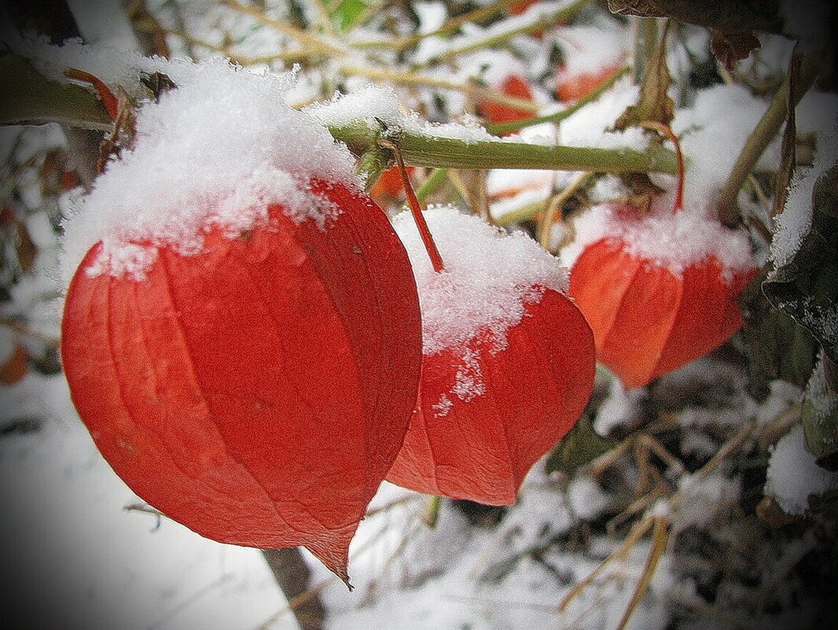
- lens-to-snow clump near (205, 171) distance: 12.2 cm
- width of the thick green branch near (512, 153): 0.4 cm
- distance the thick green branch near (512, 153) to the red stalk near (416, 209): 2.8 cm
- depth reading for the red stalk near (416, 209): 14.3 cm
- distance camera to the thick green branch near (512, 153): 16.1 cm
